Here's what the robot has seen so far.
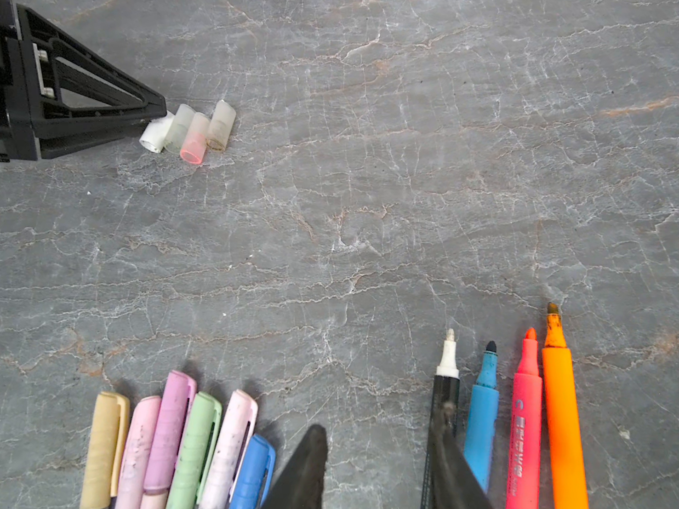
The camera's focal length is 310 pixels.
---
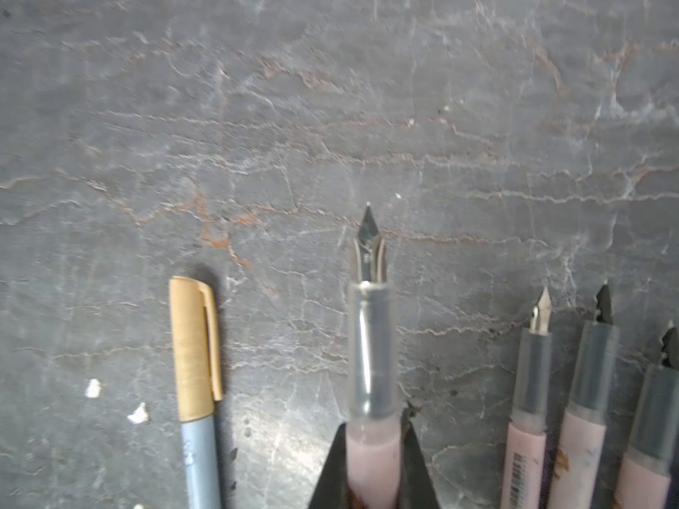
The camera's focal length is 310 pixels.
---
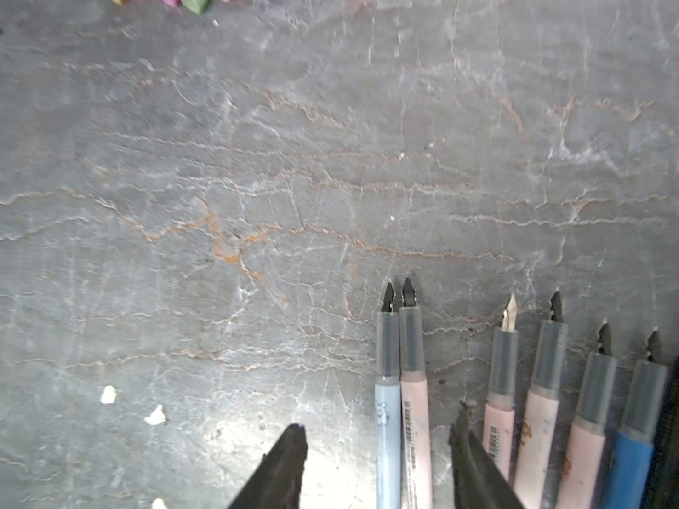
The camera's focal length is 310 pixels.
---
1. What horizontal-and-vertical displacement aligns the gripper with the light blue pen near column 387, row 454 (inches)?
right by 0; down by 2
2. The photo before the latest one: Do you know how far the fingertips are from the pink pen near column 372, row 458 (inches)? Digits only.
1
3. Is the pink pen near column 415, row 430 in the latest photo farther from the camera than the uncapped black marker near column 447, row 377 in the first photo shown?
No.
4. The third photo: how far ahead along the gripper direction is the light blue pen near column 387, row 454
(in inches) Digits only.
1
